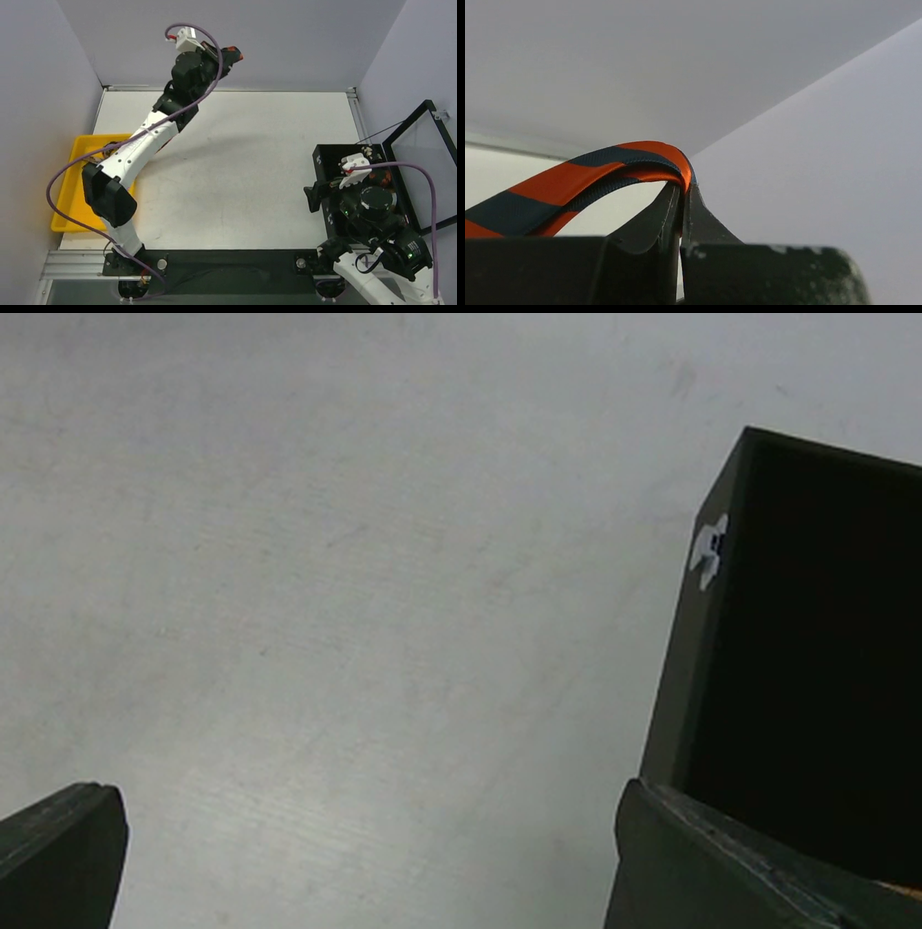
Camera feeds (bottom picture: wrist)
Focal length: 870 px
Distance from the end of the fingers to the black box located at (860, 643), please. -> 11.9 inches
